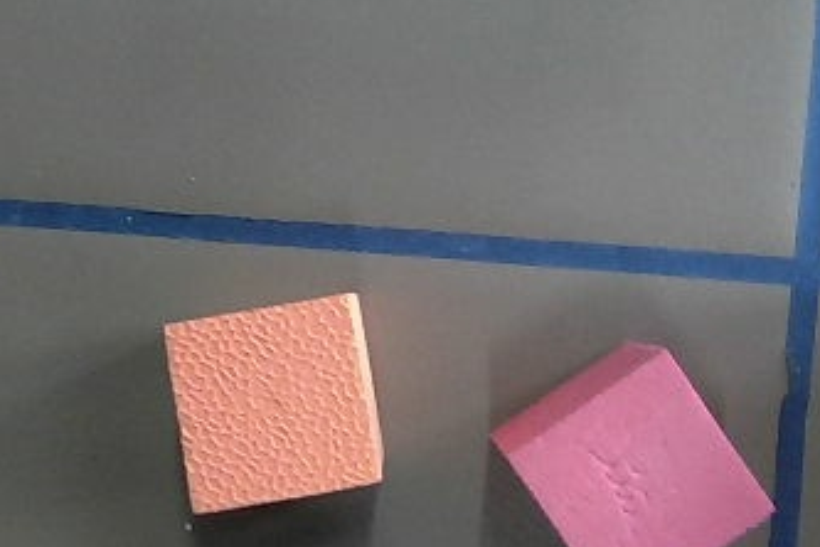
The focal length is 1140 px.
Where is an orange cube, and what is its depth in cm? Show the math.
Position in the image: (272, 383)
Edge pixels: (177, 419), (371, 387)
Size in pixels = √((371 − 177)² + (419 − 387)²) = 197 px
True size ≈ 6.1 cm
Distance from the camera = focal length × true size ÷ size in pixels = 1140 × 6.1 ÷ 197 = 35.3 cm
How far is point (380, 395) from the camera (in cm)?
41.2
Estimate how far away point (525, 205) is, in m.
0.410
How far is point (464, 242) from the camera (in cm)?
41.1
